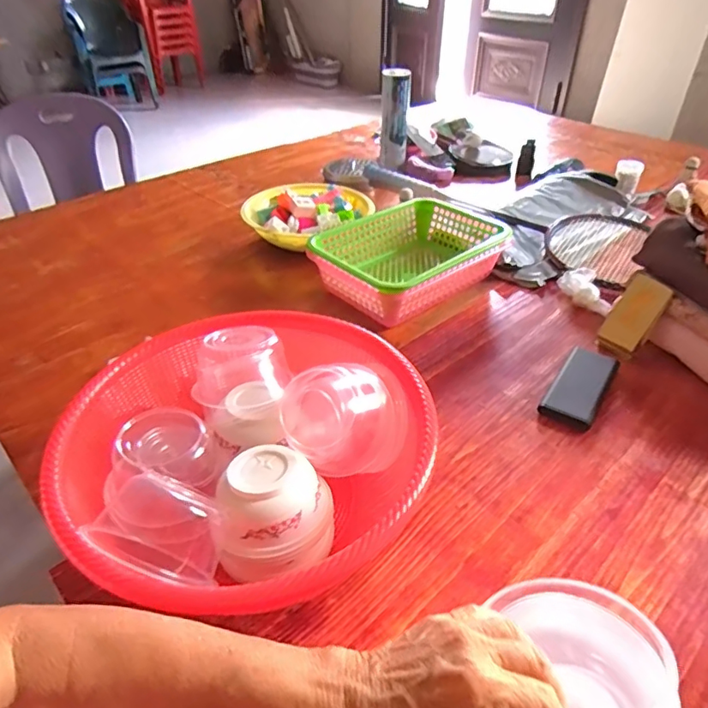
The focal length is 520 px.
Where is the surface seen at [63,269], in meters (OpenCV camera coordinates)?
(-0.555, -0.162, 1.003)

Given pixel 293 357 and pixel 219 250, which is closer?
pixel 293 357

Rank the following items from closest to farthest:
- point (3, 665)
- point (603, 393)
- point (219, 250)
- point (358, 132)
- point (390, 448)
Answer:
1. point (3, 665)
2. point (390, 448)
3. point (603, 393)
4. point (219, 250)
5. point (358, 132)

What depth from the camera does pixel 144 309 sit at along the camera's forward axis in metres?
0.86

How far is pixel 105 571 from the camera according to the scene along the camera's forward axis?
1.236ft

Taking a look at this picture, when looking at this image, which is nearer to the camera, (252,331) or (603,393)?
(252,331)

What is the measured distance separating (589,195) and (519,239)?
29.6 centimetres

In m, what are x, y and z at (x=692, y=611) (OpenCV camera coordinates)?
(0.299, 0.228, 0.464)

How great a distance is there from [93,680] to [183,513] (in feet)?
0.69

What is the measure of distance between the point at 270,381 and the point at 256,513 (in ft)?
0.61

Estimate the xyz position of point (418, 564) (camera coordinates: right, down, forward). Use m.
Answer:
(0.062, 0.202, 0.504)

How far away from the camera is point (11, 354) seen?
2.538 ft

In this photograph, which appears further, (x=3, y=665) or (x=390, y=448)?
(x=390, y=448)

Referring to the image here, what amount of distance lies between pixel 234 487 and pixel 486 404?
0.35 meters

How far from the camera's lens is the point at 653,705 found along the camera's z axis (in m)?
0.31

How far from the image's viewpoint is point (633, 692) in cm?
32.0

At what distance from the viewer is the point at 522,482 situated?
0.58m

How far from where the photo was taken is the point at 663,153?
1.50m

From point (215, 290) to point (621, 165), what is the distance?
0.95 metres

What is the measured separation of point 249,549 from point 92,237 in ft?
2.90

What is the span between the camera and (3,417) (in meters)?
0.68

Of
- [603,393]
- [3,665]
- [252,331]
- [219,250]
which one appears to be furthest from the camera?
[219,250]

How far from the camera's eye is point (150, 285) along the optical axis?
0.93 m
